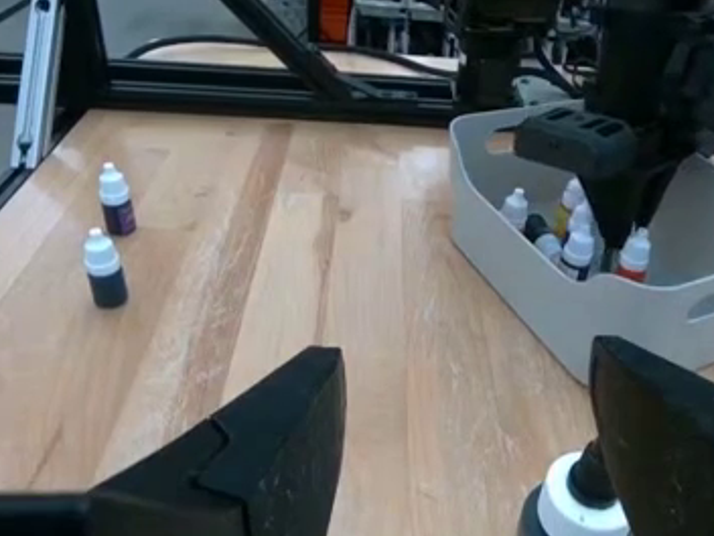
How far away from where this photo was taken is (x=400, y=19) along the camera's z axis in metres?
2.382

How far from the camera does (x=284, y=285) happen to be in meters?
0.412

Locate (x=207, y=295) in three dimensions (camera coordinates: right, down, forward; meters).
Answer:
(-0.088, 0.016, 0.401)

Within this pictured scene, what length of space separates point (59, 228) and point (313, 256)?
0.565 feet

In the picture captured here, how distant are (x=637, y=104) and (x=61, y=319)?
1.122 ft

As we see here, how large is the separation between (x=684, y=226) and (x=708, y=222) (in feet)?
0.065

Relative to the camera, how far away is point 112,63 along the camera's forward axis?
2.042 feet

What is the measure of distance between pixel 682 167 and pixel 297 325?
0.262 metres

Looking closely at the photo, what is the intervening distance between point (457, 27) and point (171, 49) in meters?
0.318

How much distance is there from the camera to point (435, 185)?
0.513 metres

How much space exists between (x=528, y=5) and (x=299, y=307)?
0.319 metres

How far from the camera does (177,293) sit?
0.403 m

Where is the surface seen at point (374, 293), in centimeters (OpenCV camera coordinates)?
(1.1, 1.5, 40.6)

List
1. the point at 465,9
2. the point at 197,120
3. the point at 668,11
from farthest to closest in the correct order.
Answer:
1. the point at 197,120
2. the point at 465,9
3. the point at 668,11

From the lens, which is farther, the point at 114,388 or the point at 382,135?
the point at 382,135

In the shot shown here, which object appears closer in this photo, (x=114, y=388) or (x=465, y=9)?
(x=114, y=388)

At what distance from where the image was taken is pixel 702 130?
0.337 meters

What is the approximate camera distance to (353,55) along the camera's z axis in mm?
726

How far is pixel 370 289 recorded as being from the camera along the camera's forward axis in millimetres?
410

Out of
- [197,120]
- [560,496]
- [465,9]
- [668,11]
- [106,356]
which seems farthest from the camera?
[197,120]

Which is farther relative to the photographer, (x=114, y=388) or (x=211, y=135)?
(x=211, y=135)

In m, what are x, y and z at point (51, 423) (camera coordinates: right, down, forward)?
(-0.144, 0.073, 0.325)

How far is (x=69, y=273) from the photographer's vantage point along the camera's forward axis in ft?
1.366
